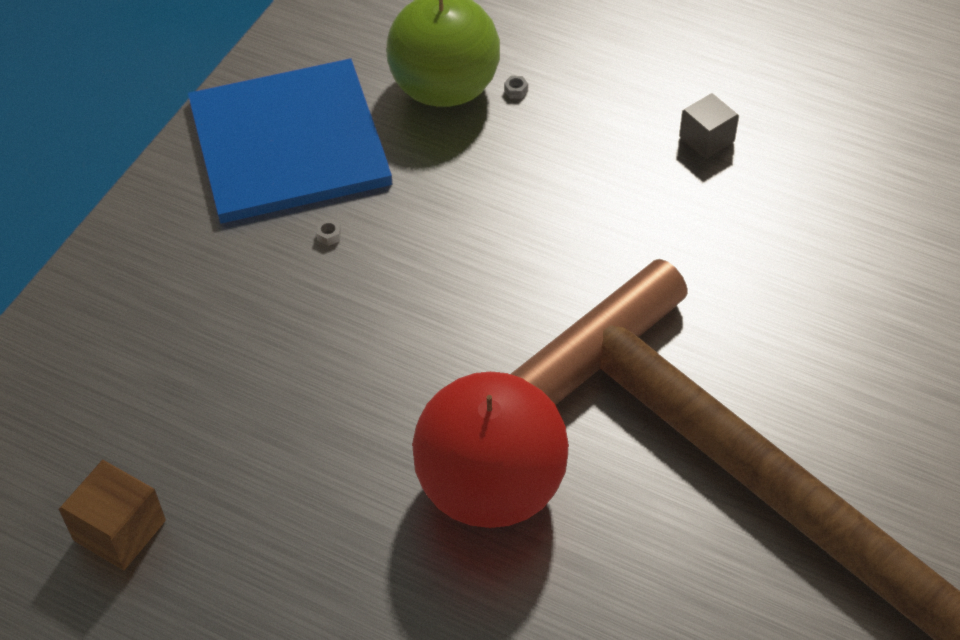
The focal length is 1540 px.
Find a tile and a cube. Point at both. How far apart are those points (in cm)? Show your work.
Tile: at (288, 140), depth ≈ 90.3 cm
Cube: at (112, 514), depth ≈ 72.5 cm
Offset across the image ≈ 20.6 cm
Depth offset = 90.3 - 72.5 = 17.8 cm
Straight-line distance = √(offset across the image² + depth offset²) = √(20.6² + 17.8²) = 27.2 cm
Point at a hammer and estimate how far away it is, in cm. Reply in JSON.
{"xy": [735, 443], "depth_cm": 75.2}
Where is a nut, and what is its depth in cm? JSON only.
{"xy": [516, 91], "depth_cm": 92.7}
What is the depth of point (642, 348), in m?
0.787
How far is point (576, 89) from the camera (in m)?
0.935
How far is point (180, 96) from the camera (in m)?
1.981
